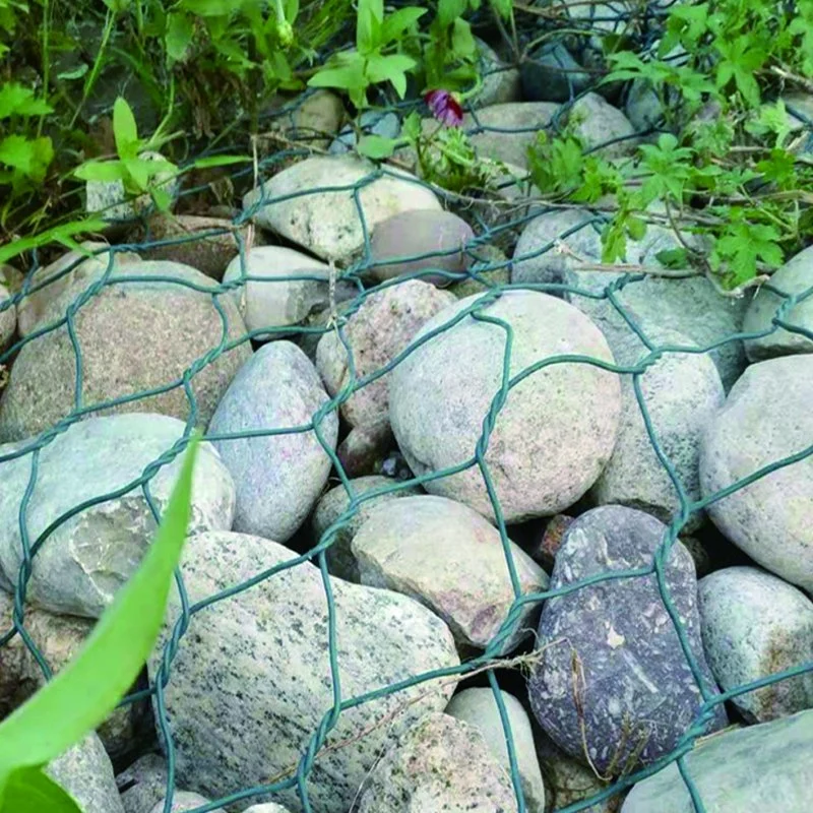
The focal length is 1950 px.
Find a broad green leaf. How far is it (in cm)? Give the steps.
Pixel: (124, 129)
Endpoints: (120, 96), (129, 158)
Size in pixels = sqrt((129 - 120)^2 + (158 - 96)^2) = 63 px
True size ≈ 4.9 cm
Distance = focal length * true size / size in pixels = 1950 * 4.9 / 63 = 151.7 cm
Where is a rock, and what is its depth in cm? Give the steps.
Pixel: (618, 646)
Endpoints: (618, 506), (618, 774)
Size in pixels = 774 - 506 = 268 px
True size ≈ 16.8 cm
Distance = focal length * true size / size in pixels = 1950 * 16.8 / 268 = 122.2 cm
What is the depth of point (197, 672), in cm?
121.1
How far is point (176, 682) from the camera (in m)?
1.214
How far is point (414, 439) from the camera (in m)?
1.367
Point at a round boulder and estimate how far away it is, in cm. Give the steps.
Pixel: (532, 413)
Endpoints: (399, 364), (613, 443)
Size in pixels = sqrt((613 - 399)^2 + (443 - 364)^2) = 228 px
True size ≈ 15.7 cm
Distance = focal length * true size / size in pixels = 1950 * 15.7 / 228 = 134.3 cm
